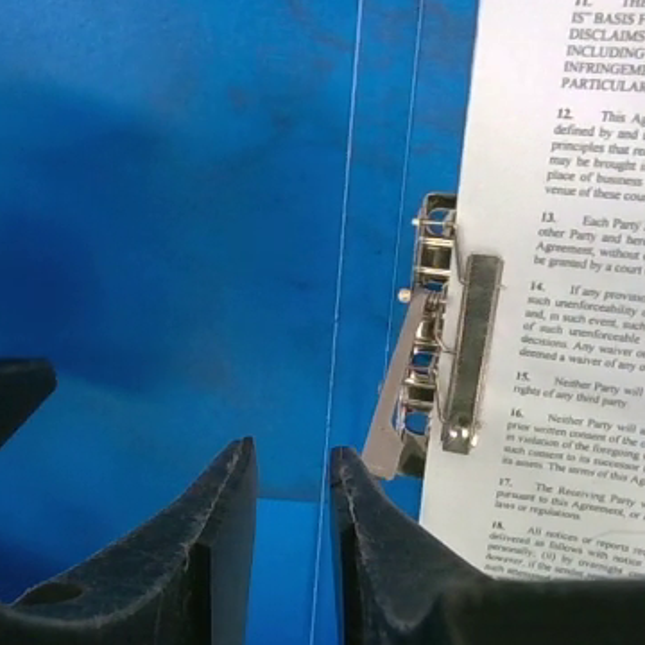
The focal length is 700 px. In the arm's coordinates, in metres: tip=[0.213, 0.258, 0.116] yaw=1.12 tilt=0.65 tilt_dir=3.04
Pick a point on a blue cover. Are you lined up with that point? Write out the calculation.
Blue cover: at (131, 160)
Going straight down, the gripper lands at: (379, 350)
Offset right in the image ≈ -0.089 m
Offset up in the image ≈ 0.066 m
Image right, in the arm's axes = (cos(yaw), sin(yaw)) = (cos(1.12), sin(1.12)) = (0.436, 0.900)
Image up, in the arm's axes = (-sin(yaw), cos(yaw)) = (-0.900, 0.436)
Move = offset right × image right + offset up × image up = -0.089 × (0.436, 0.900) + 0.066 × (-0.900, 0.436) = (-0.098, -0.051) m
Target = tip + move = (0.213, 0.258) + (-0.098, -0.051) = (0.115, 0.207) m
Distance to move = √((-0.098)² + (-0.051)²) = 0.110 m
Lined up (within 0.02 m)? 0.110 ≥ 0.02, so no
